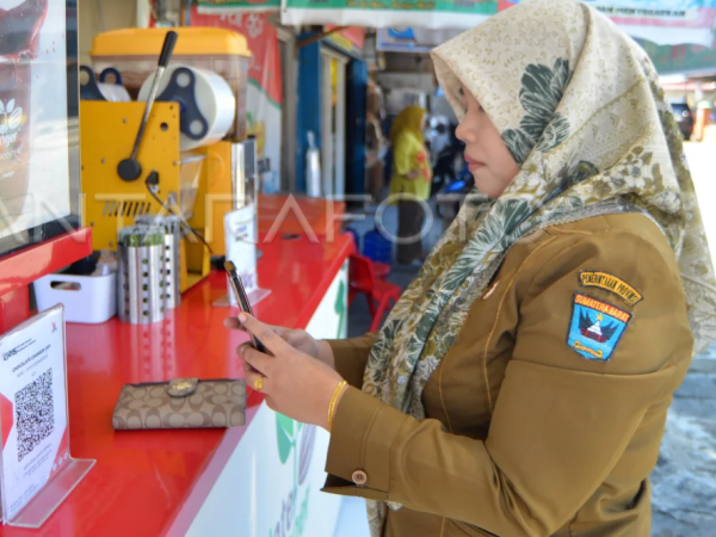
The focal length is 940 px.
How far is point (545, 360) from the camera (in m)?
1.118
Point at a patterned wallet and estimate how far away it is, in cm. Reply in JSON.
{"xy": [181, 405], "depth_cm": 142.4}
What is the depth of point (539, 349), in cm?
112.5
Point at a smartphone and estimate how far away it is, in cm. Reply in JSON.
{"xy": [242, 300], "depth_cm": 136.5}
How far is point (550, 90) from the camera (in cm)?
130.1
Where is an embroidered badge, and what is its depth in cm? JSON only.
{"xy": [596, 327], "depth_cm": 109.8}
